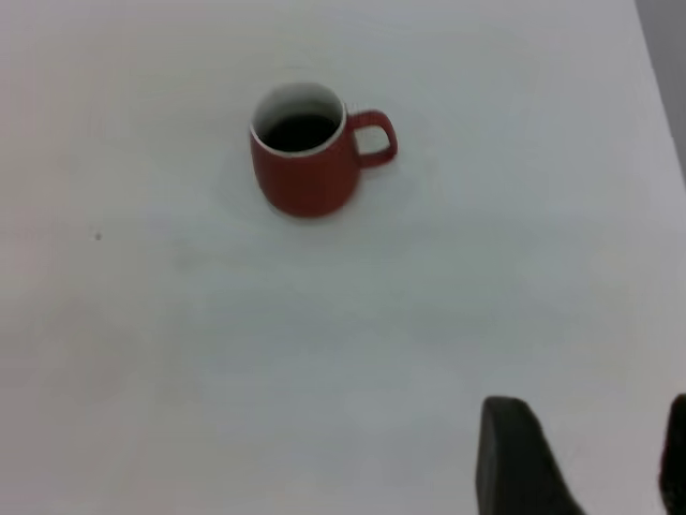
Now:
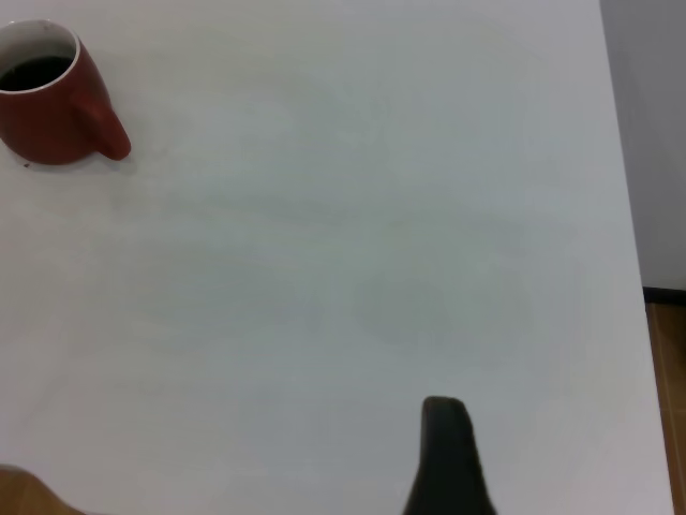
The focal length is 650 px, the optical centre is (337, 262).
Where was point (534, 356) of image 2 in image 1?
[609, 372]
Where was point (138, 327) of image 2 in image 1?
[213, 381]
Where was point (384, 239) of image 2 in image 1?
[440, 269]
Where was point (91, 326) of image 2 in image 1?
[169, 384]
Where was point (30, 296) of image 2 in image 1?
[111, 361]
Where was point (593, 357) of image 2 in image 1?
[671, 367]
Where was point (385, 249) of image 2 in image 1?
[442, 278]
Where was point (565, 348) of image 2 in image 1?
[641, 360]
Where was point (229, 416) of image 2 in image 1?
[308, 461]
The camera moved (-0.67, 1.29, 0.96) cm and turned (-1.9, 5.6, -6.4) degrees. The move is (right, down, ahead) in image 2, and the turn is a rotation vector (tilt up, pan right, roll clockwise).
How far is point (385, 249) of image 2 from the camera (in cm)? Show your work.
Same point in image 1: (442, 278)
Lens distortion: small
Corrected for the turn = (442, 278) rotated by (1.9, -5.6, 6.4) degrees = (377, 264)
Disparity in y = 264 - 249 = 15 px
Pixels from centre = 264 - 262 = 2 px
Depth = (focal length * move down - pixels from centre * move ahead) / disparity = (650 * 1.29 - 2 * 0.96) / 15 = (838.5 - 1.92) / 15 = 836.58 / 15 = 55.8 cm
